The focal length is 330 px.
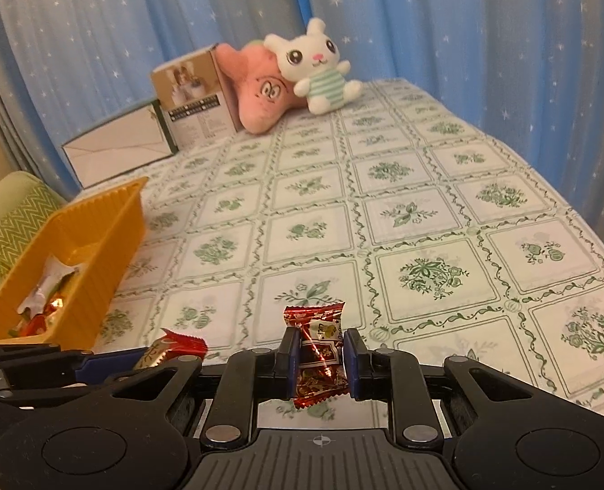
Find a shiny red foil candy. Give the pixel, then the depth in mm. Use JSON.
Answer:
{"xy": [317, 349], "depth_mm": 135}

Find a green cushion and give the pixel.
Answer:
(7,219)

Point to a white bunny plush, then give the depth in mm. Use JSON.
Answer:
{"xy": [317, 65], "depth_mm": 538}

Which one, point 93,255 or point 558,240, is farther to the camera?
point 93,255

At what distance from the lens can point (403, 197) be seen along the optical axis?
337mm

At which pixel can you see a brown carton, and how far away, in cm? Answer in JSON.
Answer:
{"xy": [193, 100], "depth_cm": 59.4}

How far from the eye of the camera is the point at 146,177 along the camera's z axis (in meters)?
0.41

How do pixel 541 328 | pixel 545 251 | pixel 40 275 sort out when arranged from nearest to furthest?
pixel 541 328 → pixel 545 251 → pixel 40 275

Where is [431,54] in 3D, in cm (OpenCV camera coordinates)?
(31.5, -48.1, 69.9)

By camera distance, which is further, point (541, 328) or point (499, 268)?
point (499, 268)

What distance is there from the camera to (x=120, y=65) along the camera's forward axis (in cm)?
84.8

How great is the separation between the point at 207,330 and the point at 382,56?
0.73m

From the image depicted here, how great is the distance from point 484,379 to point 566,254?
0.746 feet

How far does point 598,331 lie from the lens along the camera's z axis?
0.16m

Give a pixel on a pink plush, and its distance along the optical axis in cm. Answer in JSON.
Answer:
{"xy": [261, 95], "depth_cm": 58.3}

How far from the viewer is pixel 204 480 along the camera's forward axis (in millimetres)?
43

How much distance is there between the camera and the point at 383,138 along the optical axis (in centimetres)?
44.6

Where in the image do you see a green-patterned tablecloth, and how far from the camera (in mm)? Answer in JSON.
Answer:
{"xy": [412, 214], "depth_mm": 312}

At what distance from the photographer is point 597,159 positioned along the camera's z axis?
70.7 centimetres

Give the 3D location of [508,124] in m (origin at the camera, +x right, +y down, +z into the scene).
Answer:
(0.538, -0.325, 0.726)

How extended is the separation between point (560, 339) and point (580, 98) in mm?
884

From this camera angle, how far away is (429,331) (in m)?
0.21

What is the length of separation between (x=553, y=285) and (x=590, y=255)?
0.06 m
